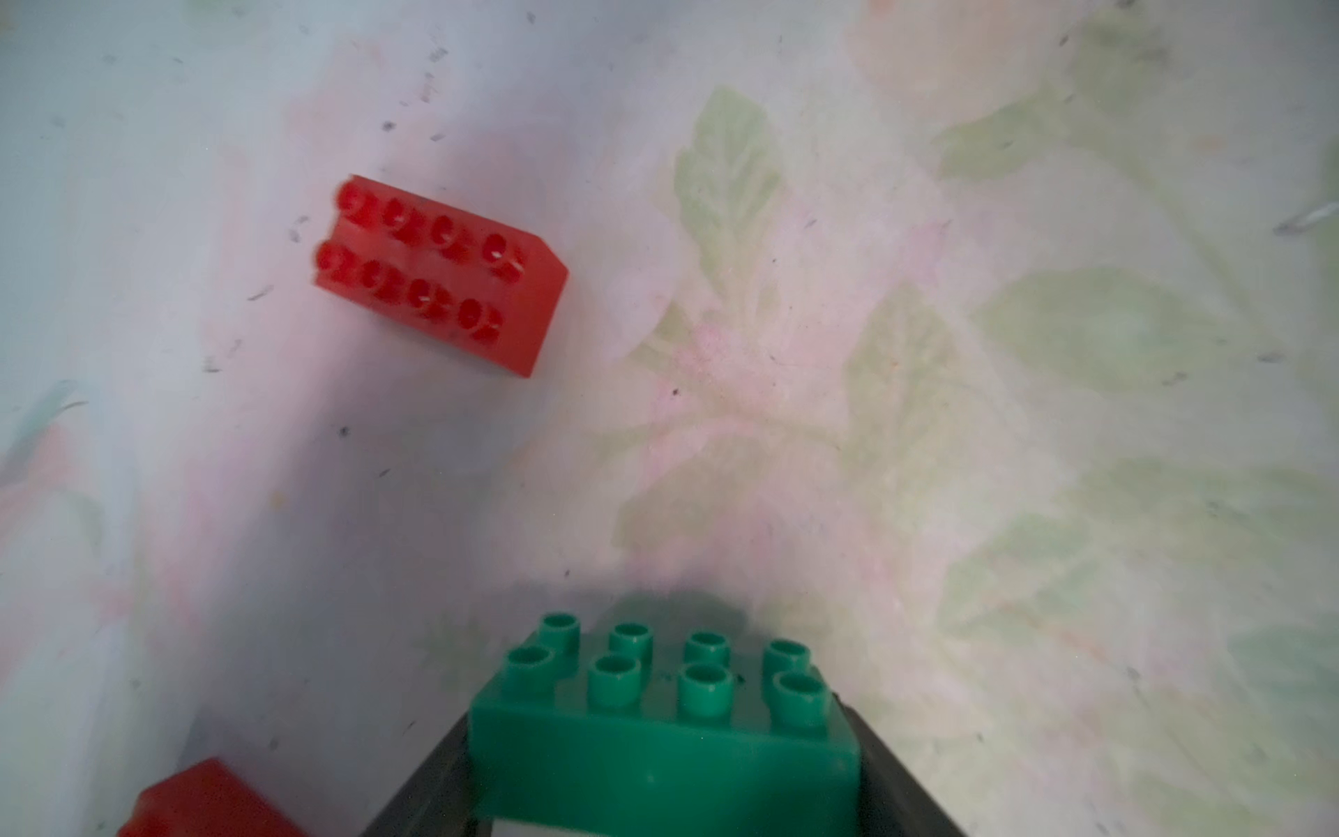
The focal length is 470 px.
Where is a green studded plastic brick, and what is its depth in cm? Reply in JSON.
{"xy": [634, 734], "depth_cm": 7.4}
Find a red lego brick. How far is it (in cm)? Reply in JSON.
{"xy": [462, 277], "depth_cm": 12.0}
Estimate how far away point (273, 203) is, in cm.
15.8
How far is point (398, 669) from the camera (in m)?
0.137
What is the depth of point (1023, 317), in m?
0.106
